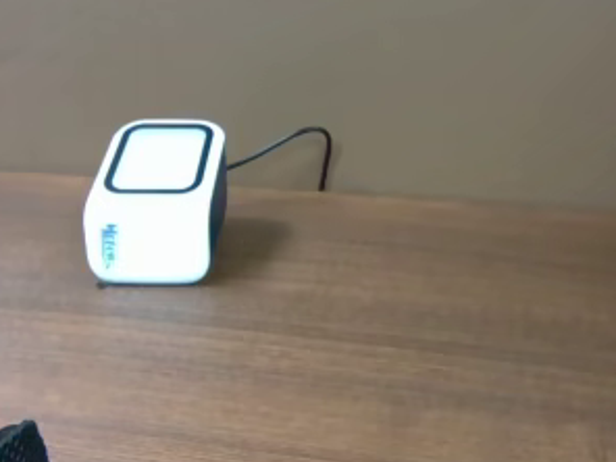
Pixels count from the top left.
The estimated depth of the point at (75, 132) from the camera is 27.1 inches.
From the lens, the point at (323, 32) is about 23.1 inches away.
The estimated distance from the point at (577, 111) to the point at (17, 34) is 20.5 inches.
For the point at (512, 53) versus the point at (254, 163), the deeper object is the point at (254, 163).
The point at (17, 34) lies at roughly 25.7 inches from the camera.
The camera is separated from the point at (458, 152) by 24.0 inches.
